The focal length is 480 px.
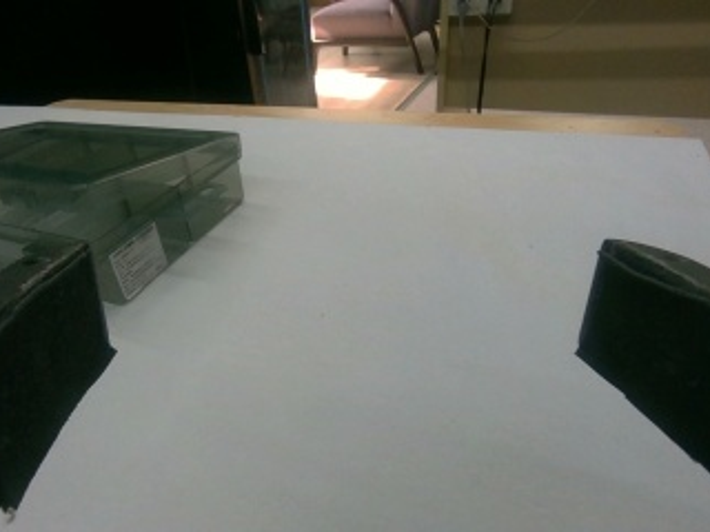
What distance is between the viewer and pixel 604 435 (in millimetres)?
169

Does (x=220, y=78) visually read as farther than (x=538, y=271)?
Yes

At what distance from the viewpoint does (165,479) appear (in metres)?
0.16

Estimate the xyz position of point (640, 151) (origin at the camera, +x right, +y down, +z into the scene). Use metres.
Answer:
(0.199, -0.080, 0.359)

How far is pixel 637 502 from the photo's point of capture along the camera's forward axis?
0.15 meters

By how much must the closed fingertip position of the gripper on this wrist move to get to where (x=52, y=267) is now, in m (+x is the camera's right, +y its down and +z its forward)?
(-0.045, -0.006, -0.041)

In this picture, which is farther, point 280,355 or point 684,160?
point 684,160

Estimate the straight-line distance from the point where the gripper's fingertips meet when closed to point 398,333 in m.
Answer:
0.11

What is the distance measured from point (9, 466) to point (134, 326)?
0.18 m

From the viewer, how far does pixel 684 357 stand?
0.07 metres

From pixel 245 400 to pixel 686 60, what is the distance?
1.58 metres

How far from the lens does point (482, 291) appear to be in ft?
0.79

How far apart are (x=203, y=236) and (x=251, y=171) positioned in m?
0.10

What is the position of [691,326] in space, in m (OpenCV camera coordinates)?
(0.048, 0.009, 0.074)

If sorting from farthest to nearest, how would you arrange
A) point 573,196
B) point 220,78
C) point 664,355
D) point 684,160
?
1. point 220,78
2. point 684,160
3. point 573,196
4. point 664,355

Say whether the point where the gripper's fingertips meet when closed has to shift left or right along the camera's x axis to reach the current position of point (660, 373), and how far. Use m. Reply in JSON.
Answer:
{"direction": "right", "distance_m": 0.049}

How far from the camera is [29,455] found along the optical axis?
63 millimetres

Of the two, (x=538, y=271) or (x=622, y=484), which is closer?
(x=622, y=484)

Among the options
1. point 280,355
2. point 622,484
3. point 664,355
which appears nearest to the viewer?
point 664,355

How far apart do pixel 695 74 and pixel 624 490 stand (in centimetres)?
155.2

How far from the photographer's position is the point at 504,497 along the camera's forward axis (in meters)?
0.15

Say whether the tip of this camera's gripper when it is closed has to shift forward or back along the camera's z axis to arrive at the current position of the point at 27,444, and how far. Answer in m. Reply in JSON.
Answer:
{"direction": "back", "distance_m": 0.050}

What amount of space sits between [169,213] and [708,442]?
0.815 feet

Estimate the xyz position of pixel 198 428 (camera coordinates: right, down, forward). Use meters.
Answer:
(-0.060, 0.062, 0.178)

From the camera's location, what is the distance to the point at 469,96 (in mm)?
1581

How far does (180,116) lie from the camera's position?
0.52 m

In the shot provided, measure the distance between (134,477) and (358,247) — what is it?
164mm
